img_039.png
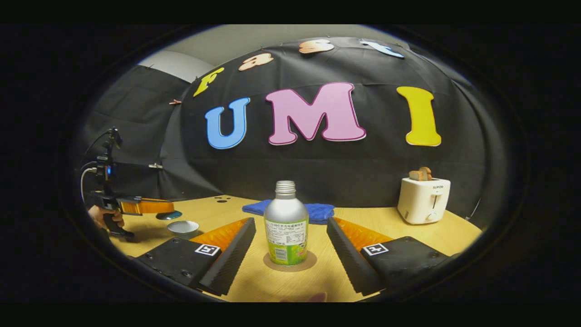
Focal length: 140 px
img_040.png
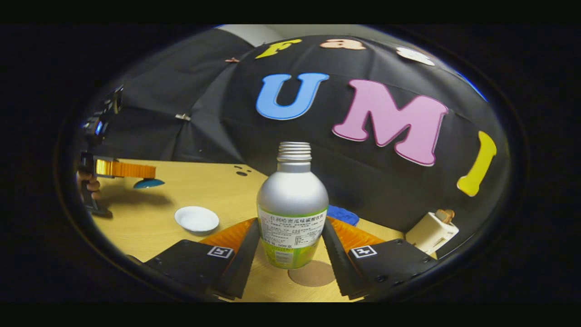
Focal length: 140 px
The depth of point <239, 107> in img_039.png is fifty-seven centimetres.
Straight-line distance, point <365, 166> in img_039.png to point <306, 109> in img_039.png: thirty-five centimetres.
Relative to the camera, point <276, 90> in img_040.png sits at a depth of forty centimetres.
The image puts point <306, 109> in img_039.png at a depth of forty-nine centimetres.
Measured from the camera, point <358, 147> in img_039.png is forty-six centimetres away.
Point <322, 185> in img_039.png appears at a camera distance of fifty-five centimetres.
